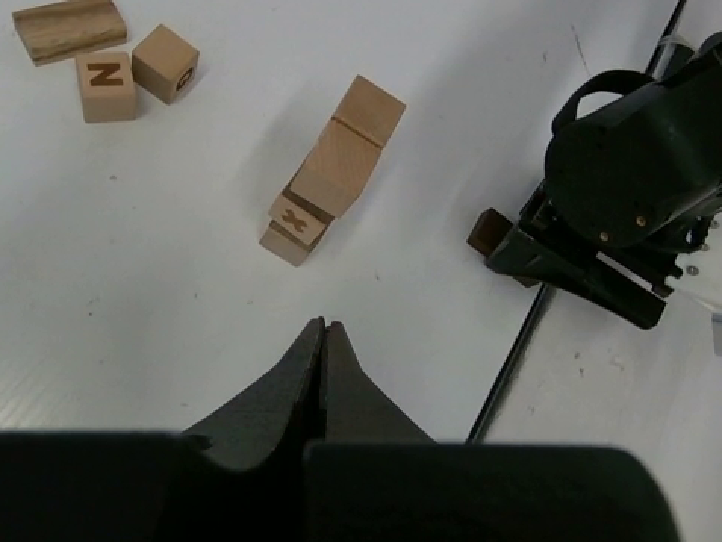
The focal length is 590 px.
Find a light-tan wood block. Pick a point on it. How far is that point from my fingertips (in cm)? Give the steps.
Where the fingertips would meet: at (324, 331), depth ≈ 14.9 cm
Light-tan wood block: at (105, 79), depth ≈ 34.4 cm
Ahead = object depth - fingertip depth = 34.4 - 14.9 = 19.5 cm
Right of the fingertips ≈ -13.6 cm
Down from the fingertips ≈ -12.4 cm
Distance = √(ahead² + right² + down²) = √(19.5² + (-13.6)² + (-12.4)²) = 26.8 cm
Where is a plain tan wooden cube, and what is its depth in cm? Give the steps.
Pixel: (335, 173)
Opposite edges: (315, 204), (358, 135)
Apparent span = √((358 - 315)² + (204 - 135)²) = 81 px
True span ≈ 4.0 cm
Distance = focal length × true span / apparent span = 590 × 4.0 / 81 = 29.1 cm
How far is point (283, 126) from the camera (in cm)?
41.0
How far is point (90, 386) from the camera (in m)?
0.32
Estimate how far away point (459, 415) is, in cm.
39.4
